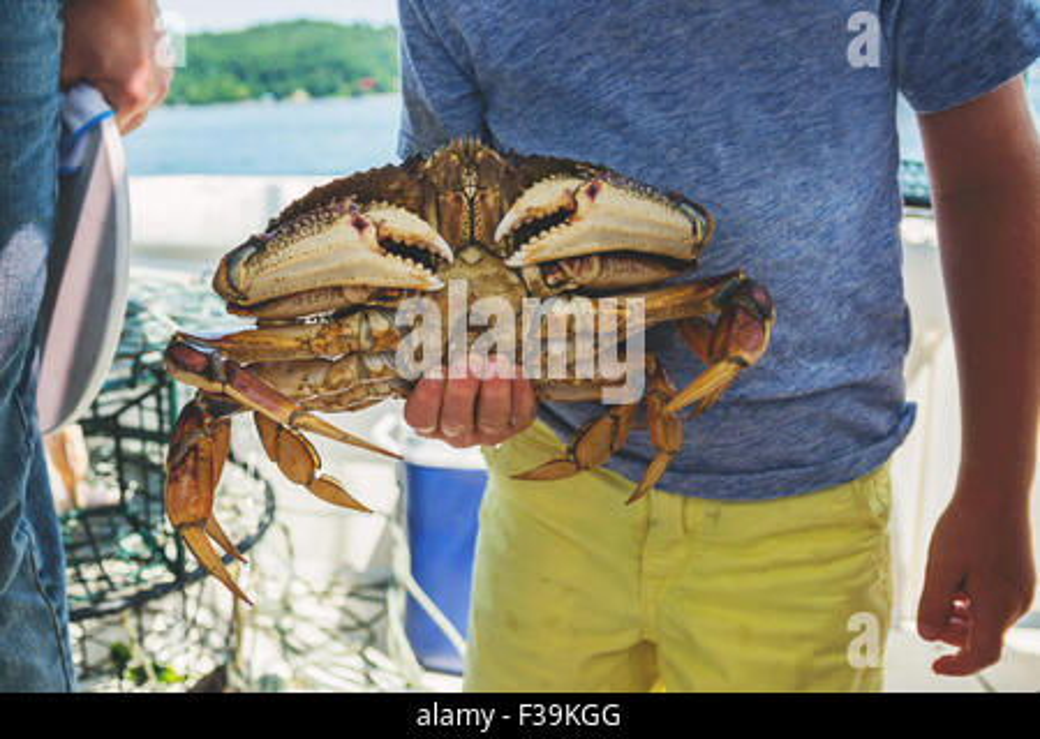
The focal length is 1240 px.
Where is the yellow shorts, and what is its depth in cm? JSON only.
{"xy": [676, 585], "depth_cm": 83.5}
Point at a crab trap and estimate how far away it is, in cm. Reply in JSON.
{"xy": [139, 541], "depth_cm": 136.6}
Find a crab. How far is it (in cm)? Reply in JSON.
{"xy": [428, 255], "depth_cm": 76.0}
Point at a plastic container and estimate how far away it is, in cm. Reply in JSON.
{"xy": [440, 541], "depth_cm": 133.3}
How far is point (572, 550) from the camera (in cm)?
85.9
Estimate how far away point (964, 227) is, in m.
0.819
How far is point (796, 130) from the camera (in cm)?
78.3
